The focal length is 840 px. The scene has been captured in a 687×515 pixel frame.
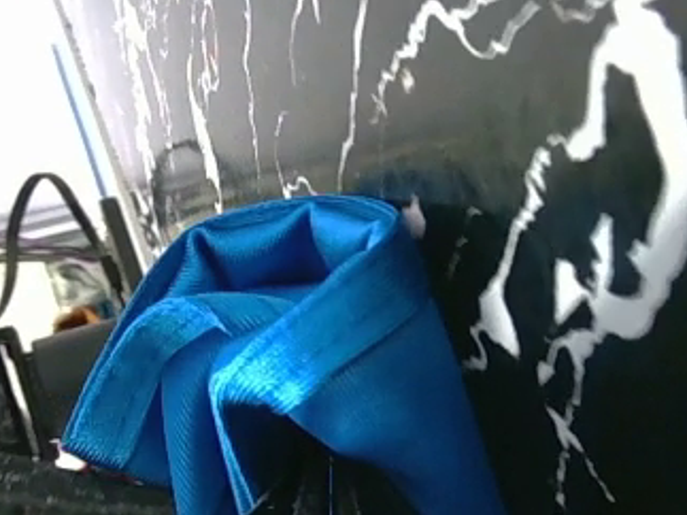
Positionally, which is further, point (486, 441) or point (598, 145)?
point (486, 441)

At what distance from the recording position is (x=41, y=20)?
2.078ft

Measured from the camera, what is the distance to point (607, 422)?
0.261ft

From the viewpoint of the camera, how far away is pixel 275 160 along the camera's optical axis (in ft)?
0.538

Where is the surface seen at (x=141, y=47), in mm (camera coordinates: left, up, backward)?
(65, 67, -275)

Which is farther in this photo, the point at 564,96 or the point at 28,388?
the point at 28,388

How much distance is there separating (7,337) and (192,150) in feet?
0.811

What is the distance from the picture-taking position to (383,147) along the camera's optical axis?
4.46 inches

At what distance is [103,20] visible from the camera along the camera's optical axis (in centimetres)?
34.8

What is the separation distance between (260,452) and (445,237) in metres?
0.035

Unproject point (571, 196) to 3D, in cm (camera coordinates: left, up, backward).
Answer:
(-2.1, 0.5, -7.7)

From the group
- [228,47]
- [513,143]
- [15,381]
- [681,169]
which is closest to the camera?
[681,169]

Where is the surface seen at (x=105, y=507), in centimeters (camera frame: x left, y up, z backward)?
(3.4, -3.5, -11.4)

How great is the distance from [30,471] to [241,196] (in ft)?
0.320

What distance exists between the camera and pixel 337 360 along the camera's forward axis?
0.096 metres

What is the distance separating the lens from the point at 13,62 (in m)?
0.657

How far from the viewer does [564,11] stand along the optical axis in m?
0.072

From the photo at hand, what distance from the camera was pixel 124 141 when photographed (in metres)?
0.388

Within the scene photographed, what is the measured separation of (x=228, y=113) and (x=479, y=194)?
0.355 ft

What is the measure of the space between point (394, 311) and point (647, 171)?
0.040 m

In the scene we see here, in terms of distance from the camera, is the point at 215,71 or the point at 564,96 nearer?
the point at 564,96

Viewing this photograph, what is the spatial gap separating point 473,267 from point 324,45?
4.5 centimetres

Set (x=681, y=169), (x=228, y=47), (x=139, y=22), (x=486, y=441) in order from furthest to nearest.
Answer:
(x=139, y=22), (x=228, y=47), (x=486, y=441), (x=681, y=169)
